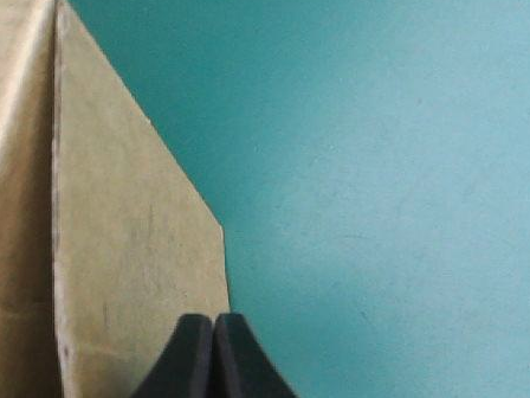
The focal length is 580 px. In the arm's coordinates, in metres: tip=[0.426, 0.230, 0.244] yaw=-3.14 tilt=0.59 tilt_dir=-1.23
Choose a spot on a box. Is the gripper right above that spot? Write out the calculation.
Box: pixel (23, 173)
Spot straight below the gripper: (275, 334)
Gap right in the picture ≈ -0.027 m
Gap up in the picture ≈ 0.032 m
Picture right, in the arm's axes = (cos(yaw), sin(yaw)) = (cos(-3.14), sin(-3.14)) = (-1.000, -0.002)
Picture up, in the arm's axes = (-sin(yaw), cos(yaw)) = (0.002, -1.000)
Move = gap right × picture right + gap up × picture up = -0.027 × (-1.000, -0.002) + 0.032 × (0.002, -1.000) = (0.027, -0.032) m
Target = tip + move = (0.426, 0.230) + (0.027, -0.032) = (0.453, 0.198) m
Distance to move = √(0.027² + (-0.032)²) = 0.042 m
Lined up (within 0.02 m)? 0.042 ≥ 0.02, so no
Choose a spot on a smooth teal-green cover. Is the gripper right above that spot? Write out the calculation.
Smooth teal-green cover: pixel (369, 108)
Spot straight below the gripper: (275, 334)
Gap right in the picture ≈ 0.043 m
Gap up in the picture ≈ 0.104 m
Picture right, in the arm's axes = (cos(yaw), sin(yaw)) = (cos(-3.14), sin(-3.14)) = (-1.000, -0.002)
Picture up, in the arm's axes = (-sin(yaw), cos(yaw)) = (0.002, -1.000)
Move = gap right × picture right + gap up × picture up = 0.043 × (-1.000, -0.002) + 0.104 × (0.002, -1.000) = (-0.043, -0.104) m
Target = tip + move = (0.426, 0.230) + (-0.043, -0.104) = (0.383, 0.126) m
Distance to move = √((-0.043)² + (-0.104)²) = 0.113 m
Lined up (within 0.02 m)? 0.113 ≥ 0.02, so no
